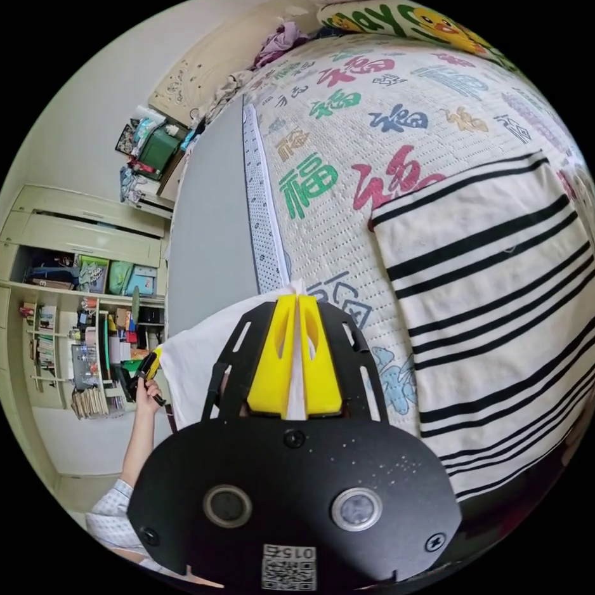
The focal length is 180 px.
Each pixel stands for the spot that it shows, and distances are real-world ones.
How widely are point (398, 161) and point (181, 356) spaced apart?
19.78 inches

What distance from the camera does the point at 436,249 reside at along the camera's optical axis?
0.422 ft

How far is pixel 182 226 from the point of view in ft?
1.659

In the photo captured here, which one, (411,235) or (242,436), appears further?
(411,235)

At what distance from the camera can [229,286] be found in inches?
11.51

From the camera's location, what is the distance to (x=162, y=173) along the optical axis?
118.4cm

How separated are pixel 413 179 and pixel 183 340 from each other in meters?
0.461

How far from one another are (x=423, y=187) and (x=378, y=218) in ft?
0.195

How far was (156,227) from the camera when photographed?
187.8 centimetres

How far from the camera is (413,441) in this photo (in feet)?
0.129

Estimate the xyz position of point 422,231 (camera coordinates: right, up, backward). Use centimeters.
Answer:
(11.6, 6.1, -13.6)

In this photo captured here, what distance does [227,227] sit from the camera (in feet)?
1.065

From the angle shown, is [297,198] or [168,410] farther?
[168,410]

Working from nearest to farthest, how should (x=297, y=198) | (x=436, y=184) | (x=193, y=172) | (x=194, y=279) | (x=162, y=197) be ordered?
(x=436, y=184)
(x=297, y=198)
(x=194, y=279)
(x=193, y=172)
(x=162, y=197)

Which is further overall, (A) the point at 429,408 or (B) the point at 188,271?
(B) the point at 188,271

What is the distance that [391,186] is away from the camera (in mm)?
164

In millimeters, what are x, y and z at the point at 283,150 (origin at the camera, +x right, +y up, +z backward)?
(-27, 282, -276)

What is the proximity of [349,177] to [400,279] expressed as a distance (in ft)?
0.479

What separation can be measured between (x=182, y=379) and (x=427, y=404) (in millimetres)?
452

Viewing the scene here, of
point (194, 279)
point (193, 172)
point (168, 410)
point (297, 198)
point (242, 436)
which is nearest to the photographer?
point (242, 436)

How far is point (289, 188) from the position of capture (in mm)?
253

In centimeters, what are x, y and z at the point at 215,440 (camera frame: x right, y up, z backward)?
(-2.5, -4.4, -4.1)

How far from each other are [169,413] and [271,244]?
9.275ft
